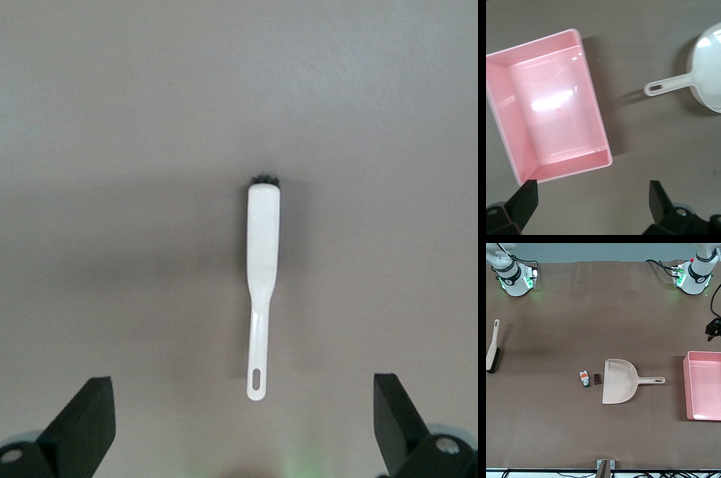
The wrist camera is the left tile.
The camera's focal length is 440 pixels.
Q: How far are the tips of the gripper jaws from the brush near <262, 265>? No need to be exact.
A: about 40 centimeters
